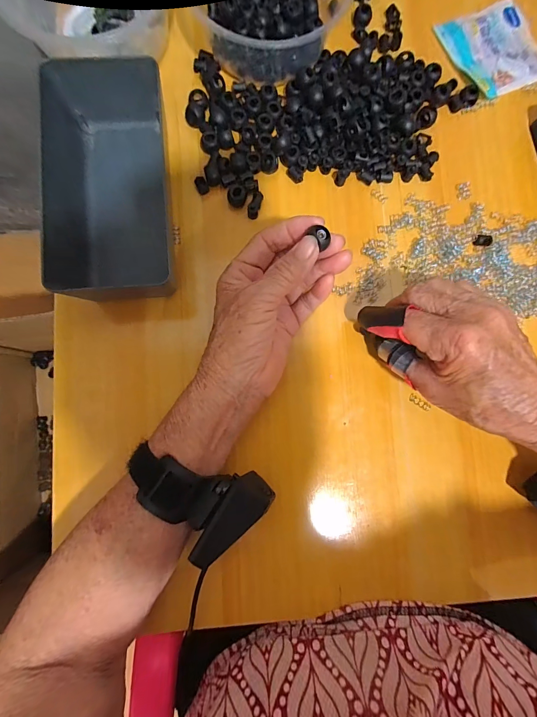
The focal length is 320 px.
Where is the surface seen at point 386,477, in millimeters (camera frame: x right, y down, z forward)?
(101, 101, 274)

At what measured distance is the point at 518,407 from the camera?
0.198 meters

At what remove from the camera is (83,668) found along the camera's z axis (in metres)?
0.187

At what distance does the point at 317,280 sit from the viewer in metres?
0.249

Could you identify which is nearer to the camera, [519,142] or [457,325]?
[457,325]

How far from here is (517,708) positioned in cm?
18.7

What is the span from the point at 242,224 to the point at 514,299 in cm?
25.8

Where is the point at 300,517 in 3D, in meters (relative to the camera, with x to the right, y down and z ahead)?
(0.026, 0.132, 0.266)

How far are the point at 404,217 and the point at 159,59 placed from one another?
0.272m

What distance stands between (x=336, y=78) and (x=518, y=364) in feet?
0.942

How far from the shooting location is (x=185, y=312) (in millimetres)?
284

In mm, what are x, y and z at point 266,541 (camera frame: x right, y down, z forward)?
(-2, 149, 262)

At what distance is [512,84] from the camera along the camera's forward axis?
316mm

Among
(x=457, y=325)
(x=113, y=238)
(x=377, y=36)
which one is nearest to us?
(x=457, y=325)

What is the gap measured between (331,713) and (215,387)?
20.9cm

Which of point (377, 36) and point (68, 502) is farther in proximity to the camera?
point (377, 36)

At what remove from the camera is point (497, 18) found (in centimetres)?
32.5

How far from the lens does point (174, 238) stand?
28.6 cm

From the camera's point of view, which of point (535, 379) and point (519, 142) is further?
point (519, 142)

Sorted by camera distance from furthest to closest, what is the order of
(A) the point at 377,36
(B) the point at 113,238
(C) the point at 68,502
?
1. (A) the point at 377,36
2. (B) the point at 113,238
3. (C) the point at 68,502

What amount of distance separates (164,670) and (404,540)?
0.738ft

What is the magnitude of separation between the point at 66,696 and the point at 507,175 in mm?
514

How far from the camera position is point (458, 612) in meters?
0.263
